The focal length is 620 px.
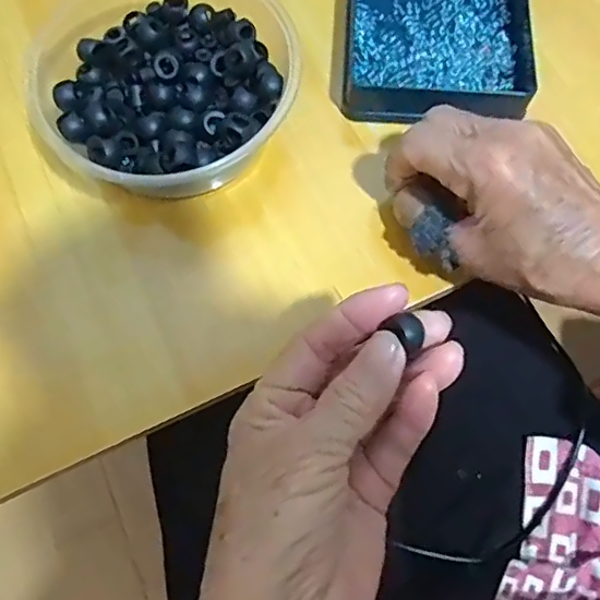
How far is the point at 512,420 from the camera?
0.381m

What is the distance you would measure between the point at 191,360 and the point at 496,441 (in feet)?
0.624

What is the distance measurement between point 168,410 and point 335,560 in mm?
132

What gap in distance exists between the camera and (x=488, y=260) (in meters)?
0.298

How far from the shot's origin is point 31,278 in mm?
341

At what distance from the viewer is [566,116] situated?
1.250 feet

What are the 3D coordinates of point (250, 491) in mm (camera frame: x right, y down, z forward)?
(-18, 68, 226)

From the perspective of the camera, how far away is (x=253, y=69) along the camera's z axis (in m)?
0.342

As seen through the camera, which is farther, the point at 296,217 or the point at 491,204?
the point at 296,217

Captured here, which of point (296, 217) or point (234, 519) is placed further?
point (296, 217)

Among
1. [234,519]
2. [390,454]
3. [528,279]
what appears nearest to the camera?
[234,519]

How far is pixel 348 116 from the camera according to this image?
1.216 feet

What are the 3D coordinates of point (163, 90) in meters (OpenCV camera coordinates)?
(-0.078, -0.120, 0.346)

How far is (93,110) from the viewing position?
0.324m

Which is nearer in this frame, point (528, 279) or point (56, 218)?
point (528, 279)

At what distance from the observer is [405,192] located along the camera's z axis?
0.327 m

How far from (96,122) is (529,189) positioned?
219 millimetres

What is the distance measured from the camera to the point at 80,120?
0.324m

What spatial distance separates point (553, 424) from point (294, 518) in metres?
0.219

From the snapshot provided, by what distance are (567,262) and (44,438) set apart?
0.864ft

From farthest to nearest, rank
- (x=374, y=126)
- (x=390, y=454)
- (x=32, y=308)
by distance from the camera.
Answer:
(x=374, y=126) > (x=32, y=308) > (x=390, y=454)

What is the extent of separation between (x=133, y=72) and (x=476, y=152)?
0.655 ft

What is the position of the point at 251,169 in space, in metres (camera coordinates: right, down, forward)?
(-0.029, -0.077, 0.360)
